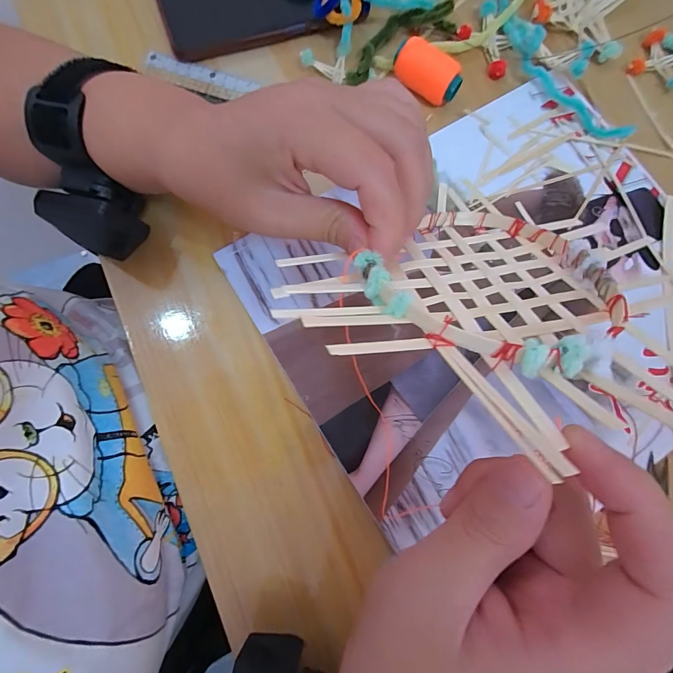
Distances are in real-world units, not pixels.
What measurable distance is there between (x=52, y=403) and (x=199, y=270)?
0.394ft

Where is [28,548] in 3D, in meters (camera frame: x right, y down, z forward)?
(-0.131, 0.090, 0.152)

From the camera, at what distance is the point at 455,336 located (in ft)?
0.419

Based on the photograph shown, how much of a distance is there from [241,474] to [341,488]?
67 millimetres

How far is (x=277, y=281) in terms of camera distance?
0.836ft

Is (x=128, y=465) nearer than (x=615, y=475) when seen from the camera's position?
No

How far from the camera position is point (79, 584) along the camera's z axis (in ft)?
0.525

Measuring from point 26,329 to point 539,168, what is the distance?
36.2 cm

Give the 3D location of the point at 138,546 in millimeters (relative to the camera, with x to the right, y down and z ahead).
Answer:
(-106, 112, 192)

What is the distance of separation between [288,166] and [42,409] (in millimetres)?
169

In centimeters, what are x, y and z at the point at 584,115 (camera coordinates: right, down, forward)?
(20.3, -18.1, 29.3)

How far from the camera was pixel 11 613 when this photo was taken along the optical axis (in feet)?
0.455

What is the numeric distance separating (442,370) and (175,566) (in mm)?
210

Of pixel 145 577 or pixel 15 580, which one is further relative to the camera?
pixel 145 577

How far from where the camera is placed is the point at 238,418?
24.4 centimetres

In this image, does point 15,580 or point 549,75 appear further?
point 549,75

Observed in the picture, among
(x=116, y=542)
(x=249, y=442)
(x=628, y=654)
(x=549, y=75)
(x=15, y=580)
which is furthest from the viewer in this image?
(x=549, y=75)

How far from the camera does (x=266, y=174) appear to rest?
0.502ft

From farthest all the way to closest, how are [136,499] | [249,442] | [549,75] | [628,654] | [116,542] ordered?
[549,75] > [249,442] > [136,499] > [116,542] > [628,654]

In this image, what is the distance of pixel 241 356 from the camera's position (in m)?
0.249

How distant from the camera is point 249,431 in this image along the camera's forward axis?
0.243m

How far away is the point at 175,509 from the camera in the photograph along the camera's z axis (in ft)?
0.799

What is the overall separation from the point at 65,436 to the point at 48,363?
41mm
